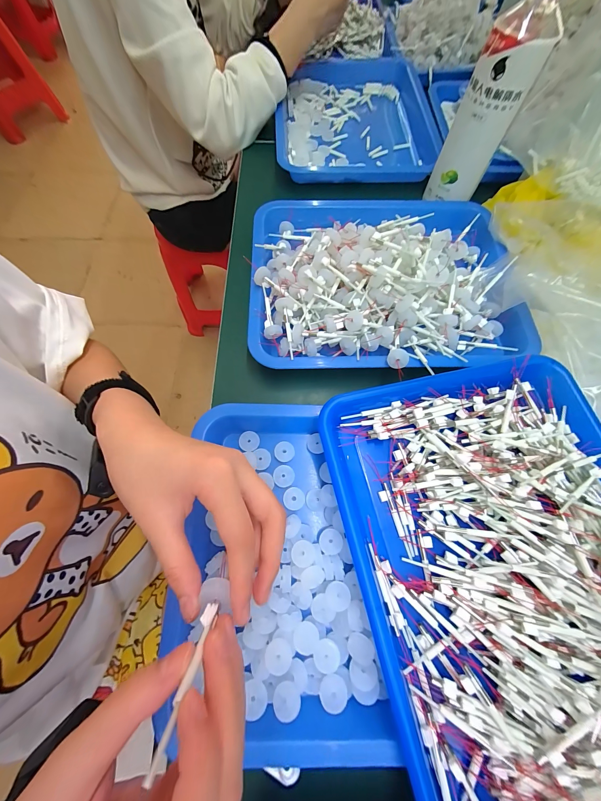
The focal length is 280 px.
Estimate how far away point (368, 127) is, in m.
0.48
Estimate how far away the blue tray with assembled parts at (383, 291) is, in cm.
33.5
